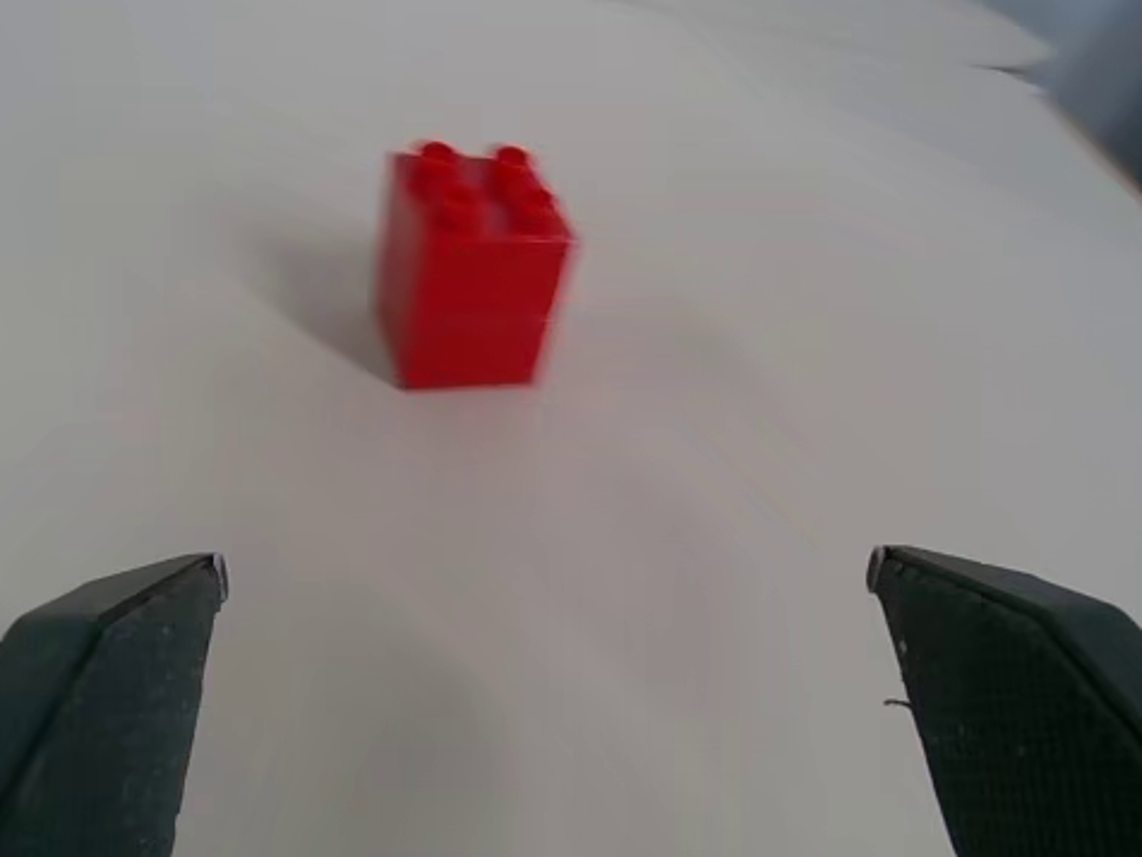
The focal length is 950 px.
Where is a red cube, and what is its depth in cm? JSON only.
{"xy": [476, 231], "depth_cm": 17.8}
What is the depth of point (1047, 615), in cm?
7.4
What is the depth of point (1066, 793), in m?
0.069
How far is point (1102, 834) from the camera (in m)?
0.065
